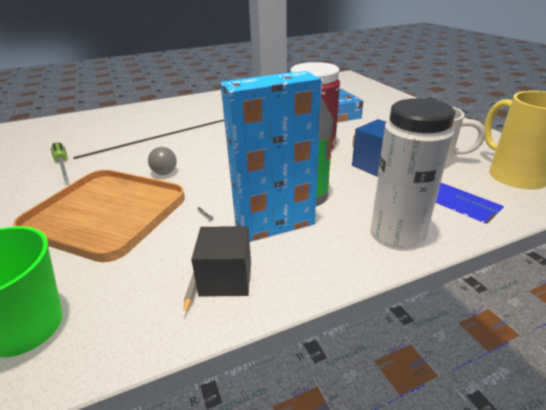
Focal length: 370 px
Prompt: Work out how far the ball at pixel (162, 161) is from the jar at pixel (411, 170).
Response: Around 0.348 meters

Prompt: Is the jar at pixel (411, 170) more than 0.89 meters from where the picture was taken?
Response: No

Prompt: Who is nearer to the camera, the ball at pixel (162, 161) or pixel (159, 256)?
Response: Pixel (159, 256)

